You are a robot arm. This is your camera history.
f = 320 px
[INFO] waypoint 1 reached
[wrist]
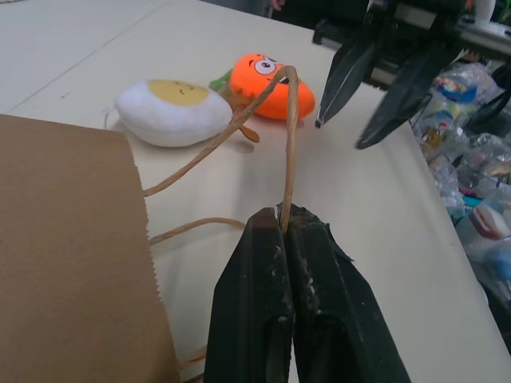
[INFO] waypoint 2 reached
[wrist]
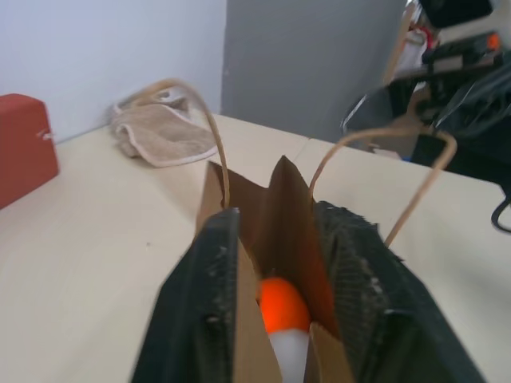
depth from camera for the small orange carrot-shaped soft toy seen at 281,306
11.1 in
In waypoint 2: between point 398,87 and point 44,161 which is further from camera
point 44,161
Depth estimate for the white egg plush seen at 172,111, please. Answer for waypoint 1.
9.3 in
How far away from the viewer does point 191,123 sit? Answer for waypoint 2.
25.7 in
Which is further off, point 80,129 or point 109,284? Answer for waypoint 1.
point 80,129
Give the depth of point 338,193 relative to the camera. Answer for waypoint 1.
10.5 in
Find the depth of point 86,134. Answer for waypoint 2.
24.3 in
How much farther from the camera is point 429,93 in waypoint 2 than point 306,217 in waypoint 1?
5.2 in
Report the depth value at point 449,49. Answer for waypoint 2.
7.8 in
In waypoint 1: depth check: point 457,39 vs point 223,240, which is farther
point 223,240
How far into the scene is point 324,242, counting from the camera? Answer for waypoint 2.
3.4 in
